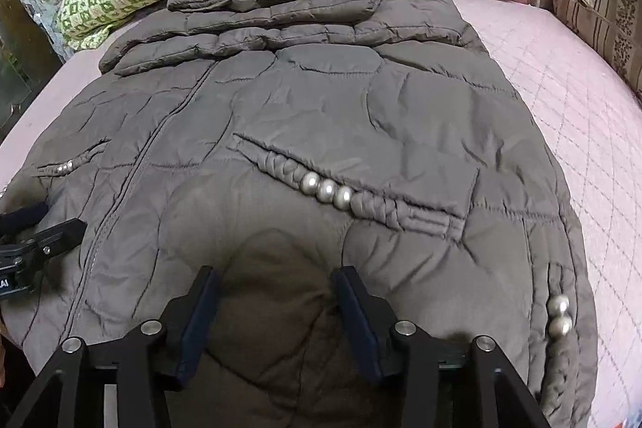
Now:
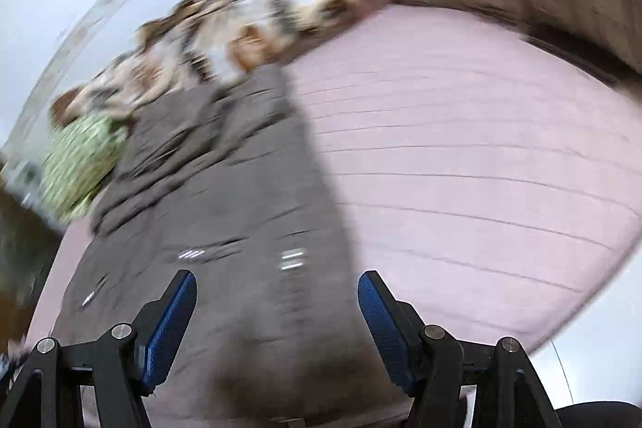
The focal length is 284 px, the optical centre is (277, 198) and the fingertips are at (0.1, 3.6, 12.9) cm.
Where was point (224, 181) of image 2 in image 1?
[392, 81]
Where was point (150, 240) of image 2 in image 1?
[206, 113]
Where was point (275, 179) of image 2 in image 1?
[504, 130]
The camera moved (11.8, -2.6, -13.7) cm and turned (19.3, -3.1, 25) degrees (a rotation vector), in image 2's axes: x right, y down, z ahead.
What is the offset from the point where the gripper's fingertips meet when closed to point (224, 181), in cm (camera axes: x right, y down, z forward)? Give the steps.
In image 1: (392, 81)
Lens distortion: noticeable, but triangulation still works here
Corrected for the turn = (392, 81) rotated by (-19.3, 3.1, -25) degrees = (361, 142)
Parallax in x = 361 - 224 = 137 px
Pixels from centre = 361 - 277 = 84 px
Depth = (focal length * move right - pixels from centre * move ahead) / parallax = (284 * 11.8 - 84 * (-13.7)) / 137 = (3351.2 - (-1150.8)) / 137 = 4502 / 137 = 32.9 cm
Right of the camera = (x - centre x) * depth / focal length = (224 - 277) * 32.9 / 284 = -6.1 cm
Down from the camera = (y - centre y) * depth / focal length = (181 - 198) * 32.9 / 284 = -2.0 cm
Offset = (right, down, depth) - fingertips = (-6.1, -2.0, 32.9) - (0.1, 3.6, 12.9) = (-6.2, -5.6, 20.0) cm
Between the fingers? no
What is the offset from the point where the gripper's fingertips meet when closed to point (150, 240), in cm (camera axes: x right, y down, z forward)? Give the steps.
In image 1: (206, 113)
Lens distortion: too large to triangulate
Estimated depth ≈ 33.2 cm
Right of the camera ≈ -16.1 cm
Down from the camera ≈ 5.3 cm
Offset = (right, down, depth) - fingertips = (-16.1, 5.3, 33.2) - (0.1, 3.6, 12.9) = (-16.2, 1.7, 20.3) cm
Between the fingers? no
